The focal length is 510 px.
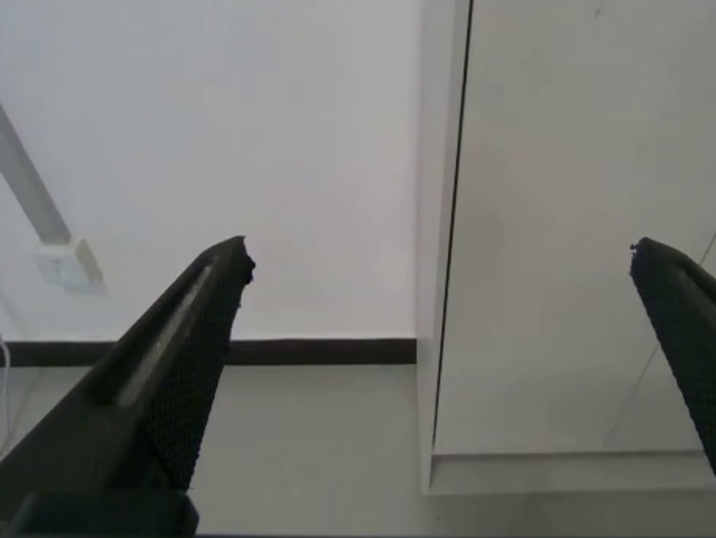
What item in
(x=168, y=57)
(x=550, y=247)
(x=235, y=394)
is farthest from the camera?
(x=235, y=394)

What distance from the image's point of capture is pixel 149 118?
25.46 inches

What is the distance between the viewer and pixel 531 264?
0.437 metres

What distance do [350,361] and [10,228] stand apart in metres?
0.548

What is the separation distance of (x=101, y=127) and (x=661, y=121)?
62.2 cm

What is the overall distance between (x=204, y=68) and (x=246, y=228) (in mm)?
217

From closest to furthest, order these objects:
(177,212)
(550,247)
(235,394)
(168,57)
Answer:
(550,247), (168,57), (177,212), (235,394)

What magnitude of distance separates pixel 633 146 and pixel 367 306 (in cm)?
53.3

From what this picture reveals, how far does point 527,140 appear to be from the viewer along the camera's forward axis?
1.184 ft

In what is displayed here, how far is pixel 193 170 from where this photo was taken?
0.689 meters

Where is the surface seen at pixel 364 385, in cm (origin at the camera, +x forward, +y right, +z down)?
(89.0, 1.2, 20.1)

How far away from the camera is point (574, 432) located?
0.623 metres

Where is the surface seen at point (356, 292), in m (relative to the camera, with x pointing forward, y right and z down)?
(0.816, -0.001, 0.037)

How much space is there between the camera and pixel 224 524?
2.406 ft

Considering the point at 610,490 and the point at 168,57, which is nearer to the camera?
the point at 168,57

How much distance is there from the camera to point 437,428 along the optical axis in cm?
62.1

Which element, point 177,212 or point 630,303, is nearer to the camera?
point 630,303

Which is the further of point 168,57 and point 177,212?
point 177,212

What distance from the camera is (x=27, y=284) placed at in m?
0.836

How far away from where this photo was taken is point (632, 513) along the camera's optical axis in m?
0.726

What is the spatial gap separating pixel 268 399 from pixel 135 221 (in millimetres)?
356

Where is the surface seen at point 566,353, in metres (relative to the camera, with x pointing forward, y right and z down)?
(0.518, 0.218, 0.089)

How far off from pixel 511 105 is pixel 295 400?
0.664m
